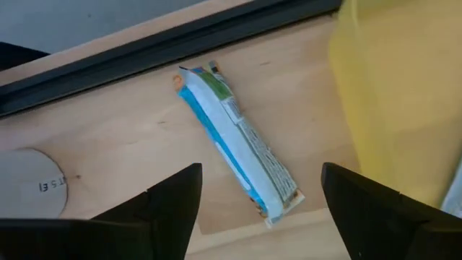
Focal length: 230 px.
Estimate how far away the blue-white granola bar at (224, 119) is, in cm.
17.4
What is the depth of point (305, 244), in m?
0.196
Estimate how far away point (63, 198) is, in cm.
20.4
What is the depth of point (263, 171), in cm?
16.9
